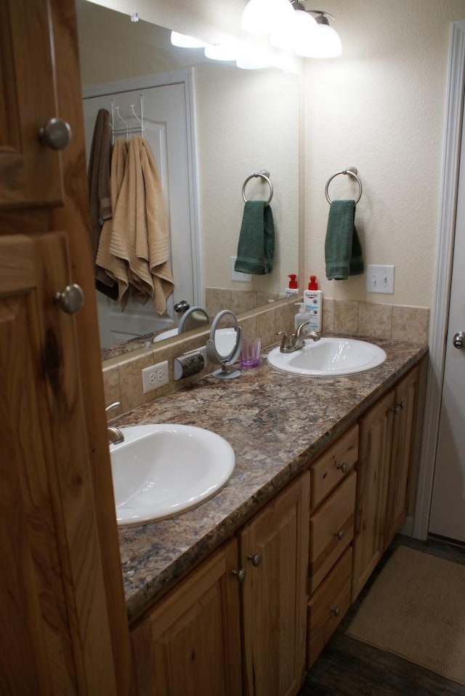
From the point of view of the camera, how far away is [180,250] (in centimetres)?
176

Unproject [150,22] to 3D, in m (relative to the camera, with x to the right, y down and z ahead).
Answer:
(-0.24, -0.93, 1.55)

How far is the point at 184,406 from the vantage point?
1.62m

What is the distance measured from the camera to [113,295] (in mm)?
1525

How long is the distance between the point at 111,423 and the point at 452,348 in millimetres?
1416

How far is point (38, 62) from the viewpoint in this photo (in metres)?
0.51

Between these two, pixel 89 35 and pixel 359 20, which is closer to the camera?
pixel 89 35

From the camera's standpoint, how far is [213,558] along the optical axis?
1.06 m

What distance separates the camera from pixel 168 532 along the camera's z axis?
3.29ft

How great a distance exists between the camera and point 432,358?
7.28 ft

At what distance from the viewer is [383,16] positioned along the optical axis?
2.04 metres

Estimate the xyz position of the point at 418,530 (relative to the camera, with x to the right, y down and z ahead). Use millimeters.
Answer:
(832, 814, 2410)

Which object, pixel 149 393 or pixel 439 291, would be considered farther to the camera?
pixel 439 291

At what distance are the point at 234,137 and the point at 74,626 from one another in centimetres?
176

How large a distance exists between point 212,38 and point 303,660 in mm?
1986

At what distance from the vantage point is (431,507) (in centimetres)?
238

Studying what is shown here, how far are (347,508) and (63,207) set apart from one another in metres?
1.43

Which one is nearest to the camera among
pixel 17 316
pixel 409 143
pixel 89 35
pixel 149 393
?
pixel 17 316

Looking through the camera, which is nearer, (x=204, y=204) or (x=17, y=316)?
(x=17, y=316)

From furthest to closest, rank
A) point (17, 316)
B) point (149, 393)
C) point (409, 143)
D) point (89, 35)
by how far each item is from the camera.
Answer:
point (409, 143), point (149, 393), point (89, 35), point (17, 316)

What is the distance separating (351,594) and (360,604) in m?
0.19

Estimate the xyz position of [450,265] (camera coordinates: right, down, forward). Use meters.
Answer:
(0.85, -0.32, 2.11)

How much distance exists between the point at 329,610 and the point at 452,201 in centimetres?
152
